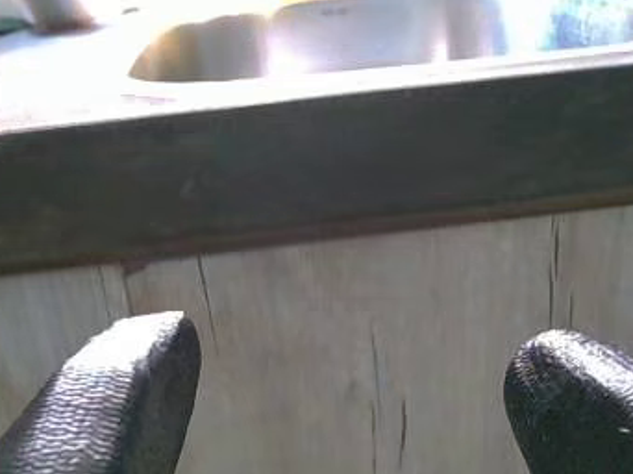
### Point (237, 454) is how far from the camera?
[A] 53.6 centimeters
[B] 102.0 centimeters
A

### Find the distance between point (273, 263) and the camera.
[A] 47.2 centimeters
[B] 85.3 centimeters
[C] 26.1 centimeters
A

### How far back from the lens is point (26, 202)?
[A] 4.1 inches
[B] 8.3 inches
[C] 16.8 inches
C

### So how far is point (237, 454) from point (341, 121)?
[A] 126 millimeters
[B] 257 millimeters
B

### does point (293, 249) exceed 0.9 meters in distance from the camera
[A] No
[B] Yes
A

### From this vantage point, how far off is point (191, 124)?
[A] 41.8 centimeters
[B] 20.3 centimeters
A

